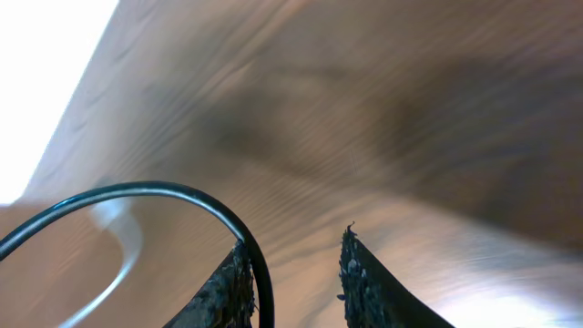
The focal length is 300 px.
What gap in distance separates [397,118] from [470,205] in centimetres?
6.3

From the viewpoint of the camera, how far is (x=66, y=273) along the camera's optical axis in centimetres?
51.2

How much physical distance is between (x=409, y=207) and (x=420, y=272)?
1.44 inches

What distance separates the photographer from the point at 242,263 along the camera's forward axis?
88mm

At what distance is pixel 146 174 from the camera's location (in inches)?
14.62

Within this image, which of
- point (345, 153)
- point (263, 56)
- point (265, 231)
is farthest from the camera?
point (263, 56)

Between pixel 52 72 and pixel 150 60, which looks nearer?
pixel 150 60

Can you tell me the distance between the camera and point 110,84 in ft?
1.559

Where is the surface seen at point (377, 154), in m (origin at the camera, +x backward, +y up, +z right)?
(-0.187, 0.005, 0.056)

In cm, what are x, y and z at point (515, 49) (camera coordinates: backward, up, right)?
(-14.8, 5.7, 11.5)

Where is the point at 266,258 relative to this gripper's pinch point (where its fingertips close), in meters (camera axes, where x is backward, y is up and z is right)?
(-0.139, -0.041, -0.017)

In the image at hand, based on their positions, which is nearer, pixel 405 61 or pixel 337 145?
pixel 405 61

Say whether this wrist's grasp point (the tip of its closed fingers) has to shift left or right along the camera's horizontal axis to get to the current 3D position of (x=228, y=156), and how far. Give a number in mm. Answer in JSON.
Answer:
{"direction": "left", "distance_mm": 56}

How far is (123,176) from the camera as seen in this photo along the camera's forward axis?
412mm

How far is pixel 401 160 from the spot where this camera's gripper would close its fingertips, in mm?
113

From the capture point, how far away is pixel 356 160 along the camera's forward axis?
19.5 centimetres

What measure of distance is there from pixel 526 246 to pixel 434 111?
81 mm

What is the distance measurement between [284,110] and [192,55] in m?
0.162

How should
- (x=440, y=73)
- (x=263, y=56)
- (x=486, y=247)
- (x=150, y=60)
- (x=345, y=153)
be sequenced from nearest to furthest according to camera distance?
(x=486, y=247) → (x=440, y=73) → (x=345, y=153) → (x=263, y=56) → (x=150, y=60)

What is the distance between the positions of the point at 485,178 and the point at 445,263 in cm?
5.0

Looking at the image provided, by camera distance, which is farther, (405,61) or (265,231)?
(265,231)

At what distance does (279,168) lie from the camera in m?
0.236

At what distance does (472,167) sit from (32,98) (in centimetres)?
77.6

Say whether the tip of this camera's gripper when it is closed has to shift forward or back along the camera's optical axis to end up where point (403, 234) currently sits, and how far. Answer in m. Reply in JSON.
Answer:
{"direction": "forward", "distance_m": 0.077}

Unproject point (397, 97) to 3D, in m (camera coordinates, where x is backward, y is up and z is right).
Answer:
(-0.183, 0.040, 0.068)

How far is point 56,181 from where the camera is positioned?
611 millimetres

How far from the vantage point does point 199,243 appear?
0.951ft
